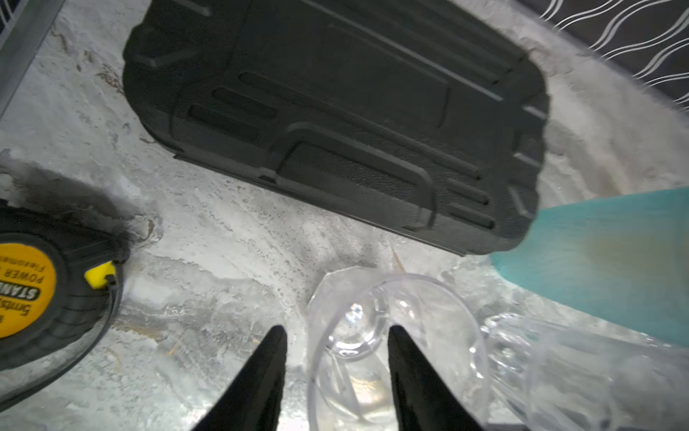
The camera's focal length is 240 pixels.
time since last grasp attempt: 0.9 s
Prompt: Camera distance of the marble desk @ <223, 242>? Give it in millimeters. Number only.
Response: 170

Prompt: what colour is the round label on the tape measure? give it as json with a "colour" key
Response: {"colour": "yellow"}

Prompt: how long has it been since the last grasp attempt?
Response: 0.9 s

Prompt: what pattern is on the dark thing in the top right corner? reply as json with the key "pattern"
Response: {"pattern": "wavy white lines"}

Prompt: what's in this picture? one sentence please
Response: a gripper's dark fingers are over a clear glass on a grey marbled surface, with a black plastic case, a tape measure, another clear glass and a teal object around it.

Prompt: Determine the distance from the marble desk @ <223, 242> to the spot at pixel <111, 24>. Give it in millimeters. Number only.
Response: 161

